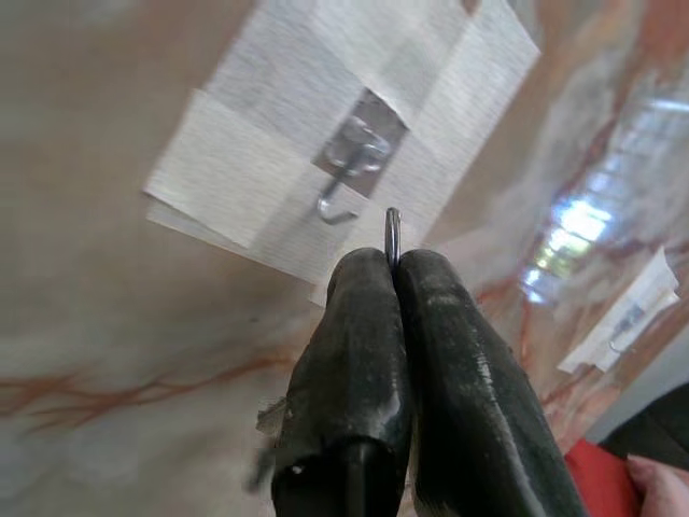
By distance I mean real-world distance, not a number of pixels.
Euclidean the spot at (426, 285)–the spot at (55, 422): 112 millimeters
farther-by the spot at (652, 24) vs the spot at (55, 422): 45 millimeters
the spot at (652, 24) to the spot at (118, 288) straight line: 207 millimeters
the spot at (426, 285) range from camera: 76 millimeters
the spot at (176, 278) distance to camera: 116 millimeters
